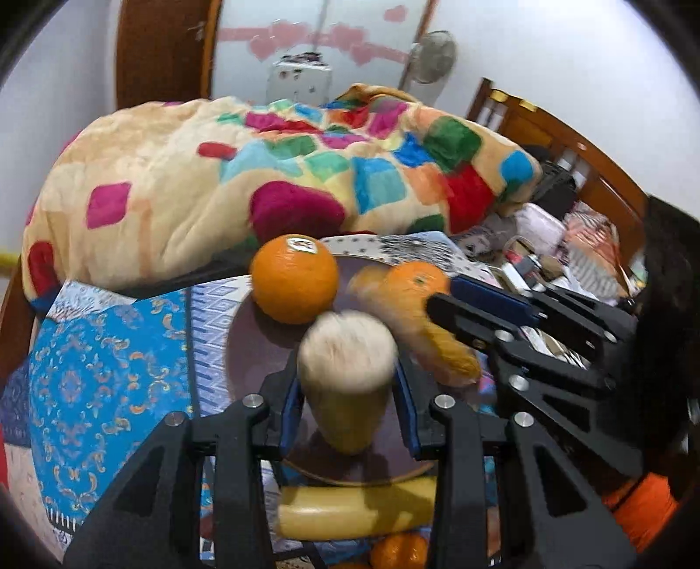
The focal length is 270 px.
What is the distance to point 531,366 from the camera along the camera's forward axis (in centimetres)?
8.9

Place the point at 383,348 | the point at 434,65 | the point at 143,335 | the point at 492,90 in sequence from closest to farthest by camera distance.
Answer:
the point at 383,348
the point at 143,335
the point at 492,90
the point at 434,65

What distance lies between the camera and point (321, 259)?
19.1cm

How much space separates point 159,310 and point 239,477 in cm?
20.7

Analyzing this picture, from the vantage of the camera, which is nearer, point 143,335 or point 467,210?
point 143,335

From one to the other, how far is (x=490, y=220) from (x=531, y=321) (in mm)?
624

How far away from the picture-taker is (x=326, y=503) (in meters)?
0.108

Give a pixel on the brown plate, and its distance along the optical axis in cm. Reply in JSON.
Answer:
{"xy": [262, 345], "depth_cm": 18.8}

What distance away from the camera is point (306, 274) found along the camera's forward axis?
18.1cm

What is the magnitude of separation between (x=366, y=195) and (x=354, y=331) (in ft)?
1.462

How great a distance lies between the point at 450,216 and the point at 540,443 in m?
0.550

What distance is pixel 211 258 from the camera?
1.149ft

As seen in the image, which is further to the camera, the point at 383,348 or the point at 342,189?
the point at 342,189

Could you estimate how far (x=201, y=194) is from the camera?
14.21 inches

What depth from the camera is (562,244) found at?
0.751 m

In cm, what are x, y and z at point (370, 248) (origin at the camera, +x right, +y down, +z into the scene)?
(2.4, -4.2, 33.3)

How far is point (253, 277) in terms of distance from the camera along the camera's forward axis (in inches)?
7.26

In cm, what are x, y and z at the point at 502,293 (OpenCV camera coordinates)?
(8.6, 0.6, 13.5)
